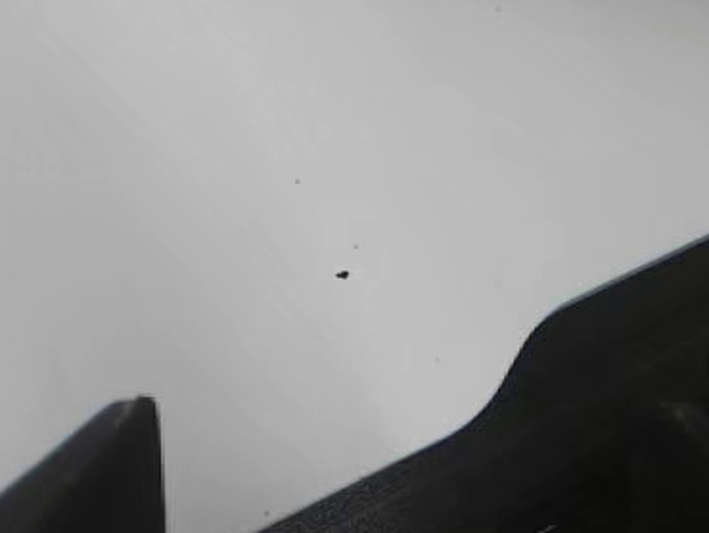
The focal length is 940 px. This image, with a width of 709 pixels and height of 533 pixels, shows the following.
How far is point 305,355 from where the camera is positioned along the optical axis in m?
0.366

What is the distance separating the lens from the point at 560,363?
3.700 ft

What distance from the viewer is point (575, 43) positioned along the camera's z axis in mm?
399

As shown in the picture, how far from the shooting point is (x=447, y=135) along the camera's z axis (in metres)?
0.389

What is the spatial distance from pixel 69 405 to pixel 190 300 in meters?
0.059

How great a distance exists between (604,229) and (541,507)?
769 millimetres

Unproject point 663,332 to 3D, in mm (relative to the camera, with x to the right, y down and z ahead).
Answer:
(375, 80, 1133)

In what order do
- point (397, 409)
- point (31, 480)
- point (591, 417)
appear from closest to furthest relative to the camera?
1. point (31, 480)
2. point (397, 409)
3. point (591, 417)

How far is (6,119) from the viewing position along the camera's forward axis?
1.307 ft

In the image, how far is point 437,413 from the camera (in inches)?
14.15

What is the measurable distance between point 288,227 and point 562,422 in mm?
801

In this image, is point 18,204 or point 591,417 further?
point 591,417

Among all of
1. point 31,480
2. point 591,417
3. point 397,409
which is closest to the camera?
point 31,480

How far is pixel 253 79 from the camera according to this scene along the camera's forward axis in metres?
0.400

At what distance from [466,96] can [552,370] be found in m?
0.782

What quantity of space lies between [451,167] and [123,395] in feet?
0.516

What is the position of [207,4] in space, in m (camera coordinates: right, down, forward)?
(-0.064, -0.115, 0.411)

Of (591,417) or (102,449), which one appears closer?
(102,449)

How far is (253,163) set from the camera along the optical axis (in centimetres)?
38.9

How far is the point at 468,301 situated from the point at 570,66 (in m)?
0.113

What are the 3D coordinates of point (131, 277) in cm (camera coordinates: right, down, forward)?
(-8.8, 0.4, 37.6)

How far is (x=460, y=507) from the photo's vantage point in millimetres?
1086

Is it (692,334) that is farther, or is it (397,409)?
(692,334)
